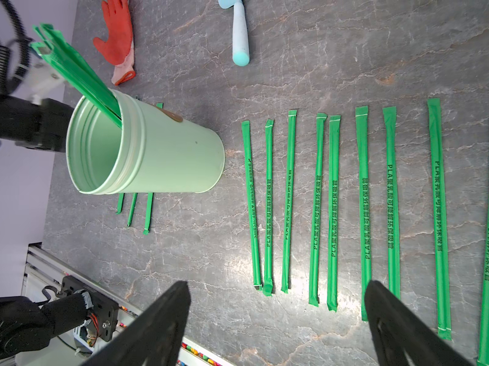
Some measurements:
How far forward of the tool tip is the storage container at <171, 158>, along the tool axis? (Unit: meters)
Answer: 0.165
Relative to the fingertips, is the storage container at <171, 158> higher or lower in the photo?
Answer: Higher
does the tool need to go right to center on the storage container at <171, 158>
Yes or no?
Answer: No
